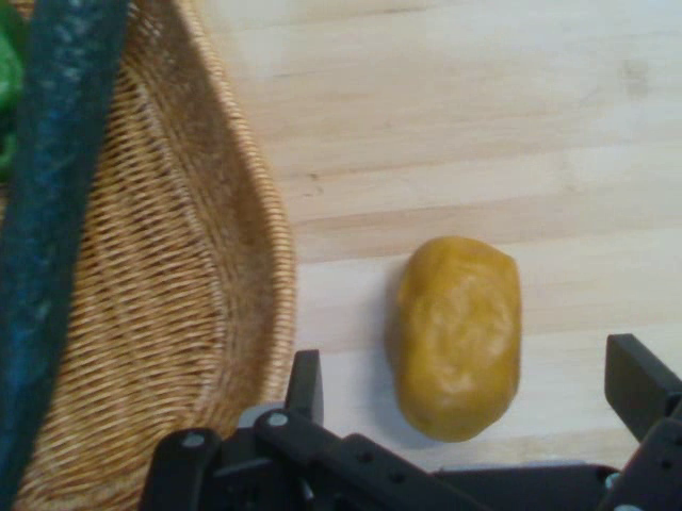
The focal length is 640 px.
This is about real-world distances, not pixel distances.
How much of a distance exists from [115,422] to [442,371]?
0.163m

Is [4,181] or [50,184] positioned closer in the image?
[50,184]

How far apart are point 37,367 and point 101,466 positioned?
0.198 ft

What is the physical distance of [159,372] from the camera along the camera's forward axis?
0.324 metres

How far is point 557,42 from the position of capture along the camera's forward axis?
0.360 metres

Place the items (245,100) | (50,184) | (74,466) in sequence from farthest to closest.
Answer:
1. (245,100)
2. (74,466)
3. (50,184)

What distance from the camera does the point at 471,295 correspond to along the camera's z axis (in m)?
0.287

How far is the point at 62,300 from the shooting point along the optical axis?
0.299 m

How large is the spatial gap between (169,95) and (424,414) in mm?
216

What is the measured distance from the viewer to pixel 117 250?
34.0 cm

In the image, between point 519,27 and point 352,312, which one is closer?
point 352,312

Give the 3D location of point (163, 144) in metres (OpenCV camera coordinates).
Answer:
(-0.097, -0.060, 0.352)

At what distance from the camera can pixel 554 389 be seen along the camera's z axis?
31.7 centimetres

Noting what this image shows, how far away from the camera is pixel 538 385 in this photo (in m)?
0.318

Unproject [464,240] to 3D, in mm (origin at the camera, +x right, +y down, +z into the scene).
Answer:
(58, -7, 304)

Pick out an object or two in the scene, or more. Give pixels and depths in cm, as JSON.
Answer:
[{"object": "potato", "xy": [458, 335], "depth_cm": 28.2}, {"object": "board", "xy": [480, 138], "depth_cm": 35.0}]

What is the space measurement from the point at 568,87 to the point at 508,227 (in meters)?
0.086

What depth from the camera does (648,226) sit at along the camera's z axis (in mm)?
334
